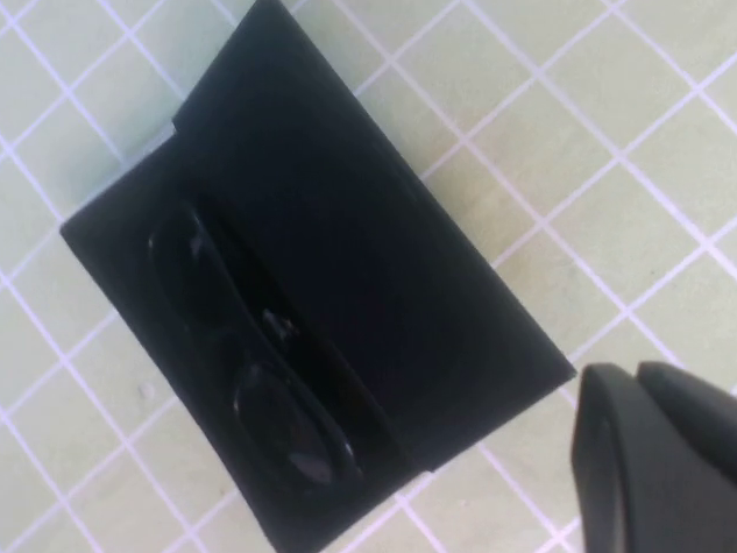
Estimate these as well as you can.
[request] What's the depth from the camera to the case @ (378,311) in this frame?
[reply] 9.8 inches
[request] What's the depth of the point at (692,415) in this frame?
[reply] 3.8 inches
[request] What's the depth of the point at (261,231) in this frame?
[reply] 10.5 inches
